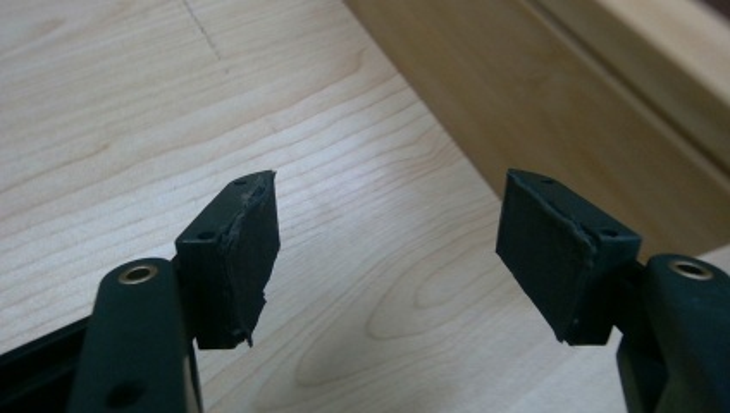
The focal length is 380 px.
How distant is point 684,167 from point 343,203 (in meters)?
0.11

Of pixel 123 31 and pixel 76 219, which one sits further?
pixel 123 31

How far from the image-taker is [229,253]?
7.2 cm

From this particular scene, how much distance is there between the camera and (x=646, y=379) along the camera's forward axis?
6.1 cm

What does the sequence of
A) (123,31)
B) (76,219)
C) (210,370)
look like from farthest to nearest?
(123,31), (76,219), (210,370)

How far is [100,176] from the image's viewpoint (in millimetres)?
158

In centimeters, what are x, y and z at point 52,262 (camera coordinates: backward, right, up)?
(-14.1, -11.9, -2.1)

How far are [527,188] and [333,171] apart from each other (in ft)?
0.31

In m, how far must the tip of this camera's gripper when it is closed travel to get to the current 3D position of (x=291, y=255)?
0.06

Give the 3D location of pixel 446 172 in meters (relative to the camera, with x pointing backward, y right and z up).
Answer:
(-0.172, 0.037, 0.016)

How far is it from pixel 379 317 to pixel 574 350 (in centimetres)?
7.5

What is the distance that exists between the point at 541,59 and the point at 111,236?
17.0 cm

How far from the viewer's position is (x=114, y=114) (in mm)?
173

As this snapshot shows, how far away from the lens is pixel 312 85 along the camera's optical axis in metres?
0.19

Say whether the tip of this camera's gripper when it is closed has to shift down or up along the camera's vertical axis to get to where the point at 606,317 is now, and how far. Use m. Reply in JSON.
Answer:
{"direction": "down", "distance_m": 0.020}

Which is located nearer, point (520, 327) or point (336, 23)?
point (520, 327)

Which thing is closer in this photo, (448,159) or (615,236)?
(615,236)

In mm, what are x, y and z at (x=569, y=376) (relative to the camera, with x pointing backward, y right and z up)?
(-136, 75, -62)

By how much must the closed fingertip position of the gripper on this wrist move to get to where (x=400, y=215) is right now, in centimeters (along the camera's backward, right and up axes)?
(-4.9, 0.5, -0.2)

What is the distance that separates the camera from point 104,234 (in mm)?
147

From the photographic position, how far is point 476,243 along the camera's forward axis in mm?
157

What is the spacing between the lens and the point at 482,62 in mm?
142

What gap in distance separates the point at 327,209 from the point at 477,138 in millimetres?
72

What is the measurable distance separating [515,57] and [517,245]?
0.07m

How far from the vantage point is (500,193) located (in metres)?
0.17

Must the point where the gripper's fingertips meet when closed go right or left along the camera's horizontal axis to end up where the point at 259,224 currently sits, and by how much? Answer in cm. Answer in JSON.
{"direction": "left", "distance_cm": 3.5}

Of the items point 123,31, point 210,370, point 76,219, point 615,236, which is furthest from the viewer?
point 123,31
